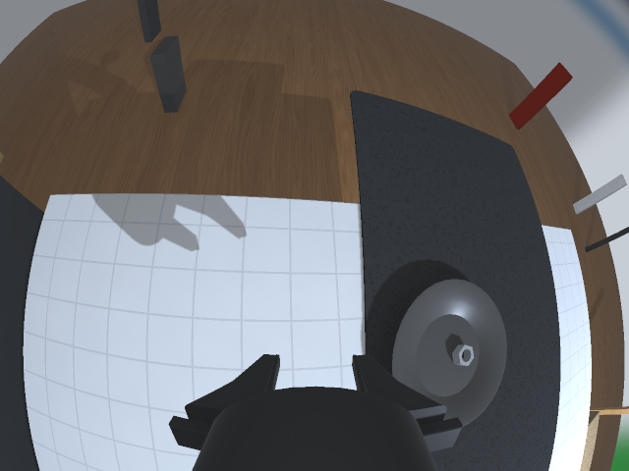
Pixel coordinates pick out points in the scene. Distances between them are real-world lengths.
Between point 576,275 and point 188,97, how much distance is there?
188.4 centimetres

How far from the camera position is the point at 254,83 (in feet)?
4.898

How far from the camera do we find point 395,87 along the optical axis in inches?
70.81

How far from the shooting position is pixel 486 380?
200 millimetres

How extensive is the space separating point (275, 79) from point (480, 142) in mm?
1581

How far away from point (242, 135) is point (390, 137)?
1201mm

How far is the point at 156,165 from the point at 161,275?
48.84 inches

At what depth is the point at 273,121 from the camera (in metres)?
1.398

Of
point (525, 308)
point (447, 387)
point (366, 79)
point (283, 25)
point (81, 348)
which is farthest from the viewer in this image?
point (283, 25)

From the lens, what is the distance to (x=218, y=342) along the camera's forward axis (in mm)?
184

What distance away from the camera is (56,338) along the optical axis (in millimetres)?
145

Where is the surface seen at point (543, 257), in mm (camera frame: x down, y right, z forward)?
(34, 349, 297)

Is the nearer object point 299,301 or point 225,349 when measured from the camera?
point 225,349

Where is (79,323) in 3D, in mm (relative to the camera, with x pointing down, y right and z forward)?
(77, -206, 157)

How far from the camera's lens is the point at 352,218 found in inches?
9.79

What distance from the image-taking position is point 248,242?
0.718 feet

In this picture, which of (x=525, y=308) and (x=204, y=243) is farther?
(x=525, y=308)
